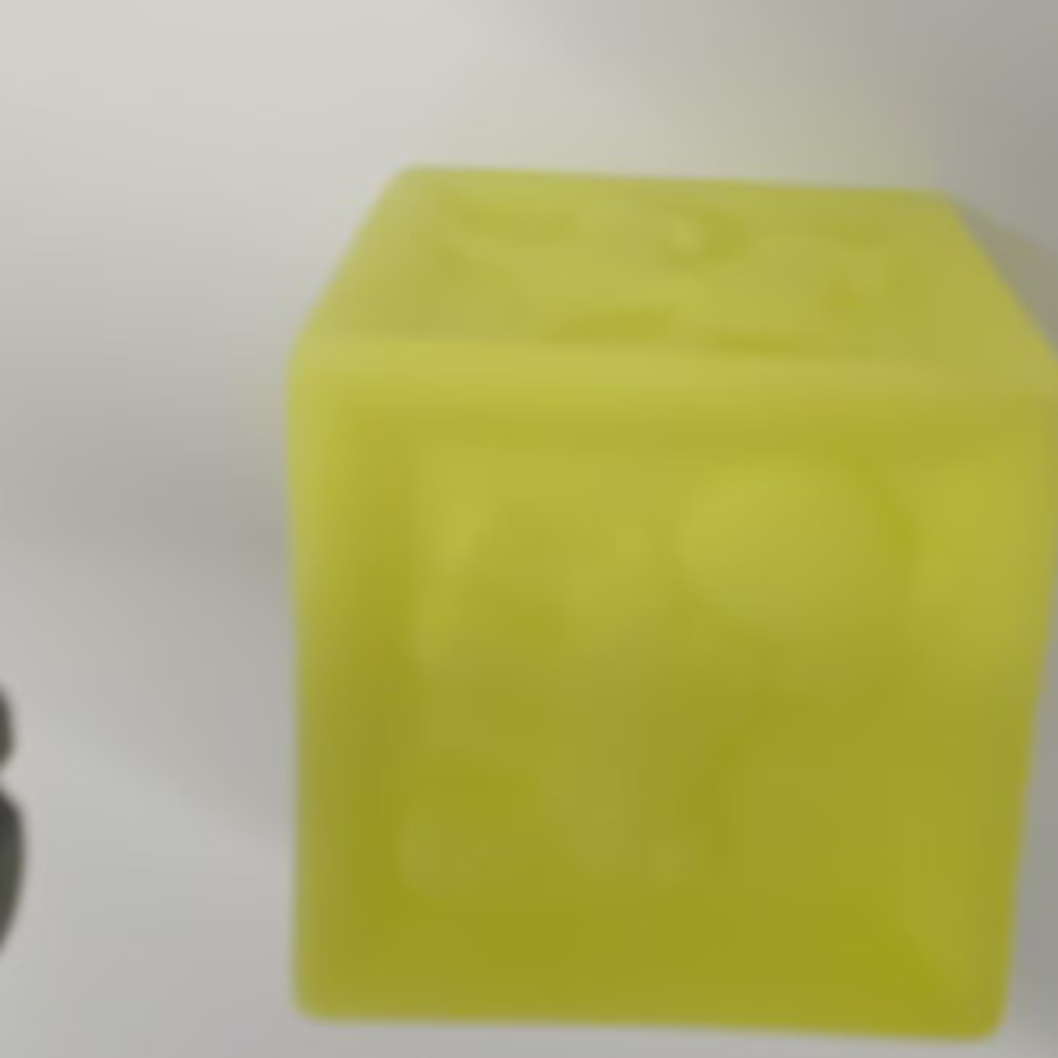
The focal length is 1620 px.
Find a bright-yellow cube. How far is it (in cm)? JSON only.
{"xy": [681, 476], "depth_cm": 11.1}
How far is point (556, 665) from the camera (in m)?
0.115
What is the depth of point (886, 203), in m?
0.150
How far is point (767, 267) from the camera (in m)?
0.131
